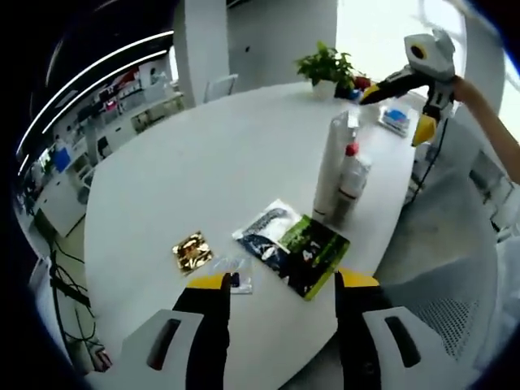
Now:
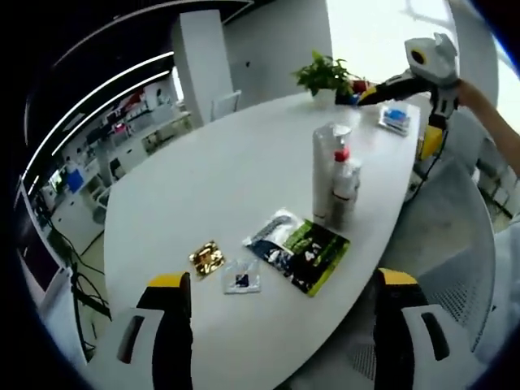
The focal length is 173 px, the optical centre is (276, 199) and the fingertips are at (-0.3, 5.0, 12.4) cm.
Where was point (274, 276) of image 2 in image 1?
[267, 276]
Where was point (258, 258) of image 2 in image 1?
[250, 255]
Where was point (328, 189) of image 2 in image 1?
[335, 185]
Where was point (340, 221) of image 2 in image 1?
[341, 219]
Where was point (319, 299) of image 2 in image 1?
[317, 303]
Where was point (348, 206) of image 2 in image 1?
[352, 205]
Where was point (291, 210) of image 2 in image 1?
[287, 203]
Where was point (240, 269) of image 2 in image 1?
[229, 266]
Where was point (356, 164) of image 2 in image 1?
[366, 161]
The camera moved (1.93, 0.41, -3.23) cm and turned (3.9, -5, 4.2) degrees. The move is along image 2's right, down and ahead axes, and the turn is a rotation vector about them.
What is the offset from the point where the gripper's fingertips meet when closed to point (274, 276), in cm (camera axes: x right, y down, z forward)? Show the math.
In image 1: (267, 276)
Lens distortion: small
Corrected for the turn = (267, 276) rotated by (-3.9, 5, -4.2) degrees = (288, 291)
Disparity in y = 291 - 276 = 15 px
Pixels from centre = 291 - 199 = 92 px
Depth = (focal length * move down - pixels from centre * move ahead) / disparity = (173 * 0.41 - 92 * (-3.23)) / 15 = (70.93 - (-297.16)) / 15 = 368.09 / 15 = 24.5 cm
Right of the camera ≈ -0.3 cm
Down from the camera ≈ 11.7 cm
From the fingertips = (right, down, depth) - fingertips = (-0.3, 11.7, 24.5) - (-0.3, 5.0, 12.4) = (0.0, 6.7, 12.1) cm
Between the fingers? no
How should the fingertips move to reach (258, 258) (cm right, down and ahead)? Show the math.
In image 1: (250, 255)
Lens distortion: small
Corrected for the turn = (250, 255) rotated by (-3.9, 5, -4.2) degrees = (269, 269)
Disparity in x = 269 - 258 = 11 px
Pixels from centre = 269 - 276 = -7 px
Depth = (focal length * move right - pixels from centre * move ahead) / disparity = (173 * 1.93 - (-7) * (-3.23)) / 11 = (333.89 - 22.61) / 11 = 311.28 / 11 = 28.3 cm
Right of the camera ≈ -3.0 cm
Down from the camera ≈ 10.1 cm
From the fingertips = (right, down, depth) - fingertips = (-3.0, 10.1, 28.3) - (-0.3, 5.0, 12.4) = (-2.7, 5.1, 15.9) cm
Between the fingers? no
